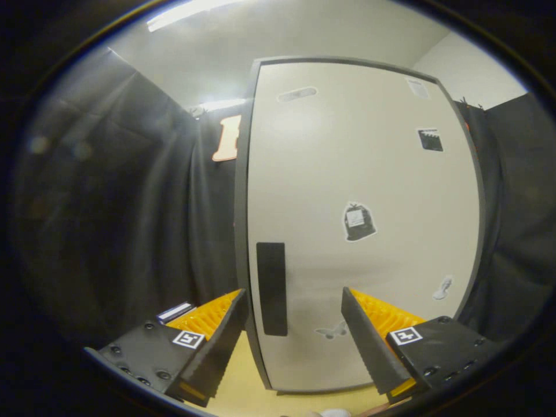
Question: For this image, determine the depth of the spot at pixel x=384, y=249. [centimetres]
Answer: 18.3

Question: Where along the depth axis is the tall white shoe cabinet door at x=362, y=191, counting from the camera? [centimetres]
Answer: 19.6

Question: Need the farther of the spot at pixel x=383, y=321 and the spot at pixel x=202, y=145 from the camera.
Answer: spot at pixel x=202, y=145

